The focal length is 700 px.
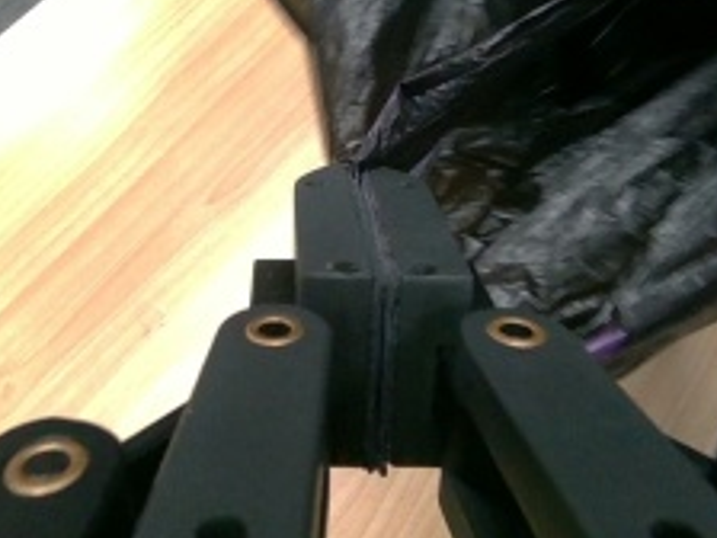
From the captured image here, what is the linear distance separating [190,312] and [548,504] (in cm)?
35.5

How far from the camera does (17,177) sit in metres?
0.430

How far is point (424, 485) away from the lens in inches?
14.30

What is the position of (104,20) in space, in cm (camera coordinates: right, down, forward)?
(-18.2, -17.8, 47.7)

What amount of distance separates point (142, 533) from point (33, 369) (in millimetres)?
373

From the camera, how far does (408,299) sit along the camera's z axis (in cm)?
8.9

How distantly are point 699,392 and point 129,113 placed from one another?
0.377 meters

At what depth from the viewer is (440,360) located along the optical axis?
90 mm

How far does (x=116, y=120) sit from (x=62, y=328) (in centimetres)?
14.4

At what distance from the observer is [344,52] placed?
0.146 metres

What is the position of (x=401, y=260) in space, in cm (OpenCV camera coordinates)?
(0.5, -0.1, 9.3)

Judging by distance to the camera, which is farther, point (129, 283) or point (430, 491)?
point (129, 283)

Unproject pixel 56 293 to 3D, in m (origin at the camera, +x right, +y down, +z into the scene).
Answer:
(-0.180, 0.014, 0.401)

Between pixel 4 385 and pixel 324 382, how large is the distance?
14.56 inches

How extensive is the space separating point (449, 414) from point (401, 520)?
0.289 metres

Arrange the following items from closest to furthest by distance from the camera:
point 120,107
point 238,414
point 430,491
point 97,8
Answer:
point 238,414, point 430,491, point 120,107, point 97,8

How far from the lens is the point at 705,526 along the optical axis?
5.6 centimetres

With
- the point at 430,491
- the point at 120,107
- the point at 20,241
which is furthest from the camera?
the point at 120,107

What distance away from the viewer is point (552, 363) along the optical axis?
7.6 centimetres

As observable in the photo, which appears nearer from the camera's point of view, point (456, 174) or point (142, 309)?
point (456, 174)

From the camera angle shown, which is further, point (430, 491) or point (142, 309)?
point (142, 309)

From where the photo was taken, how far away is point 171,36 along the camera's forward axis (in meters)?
0.471

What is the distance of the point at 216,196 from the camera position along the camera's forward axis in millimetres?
425
